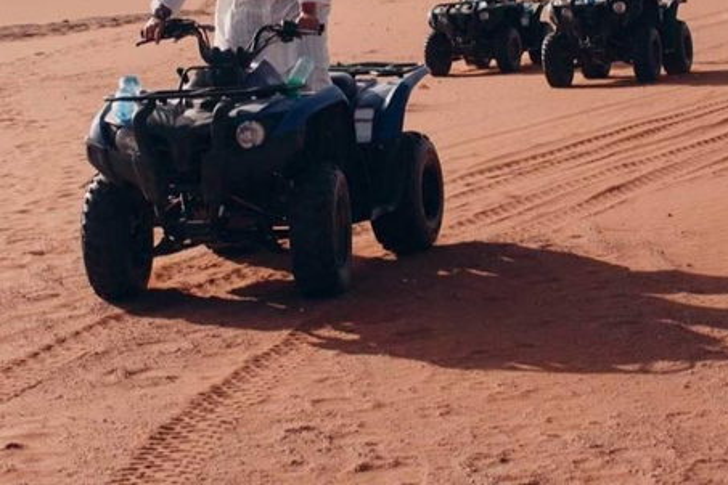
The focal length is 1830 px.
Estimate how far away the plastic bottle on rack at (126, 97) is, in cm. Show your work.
Edge pixels: (135, 76), (117, 126)
Real size ≈ 22.7 cm
Size in pixels = √((135 − 117)² + (126 − 76)²) = 53 px
Distance from the camera = focal length × real size / size in pixels = 1830 × 22.7 / 53 = 783.8 cm
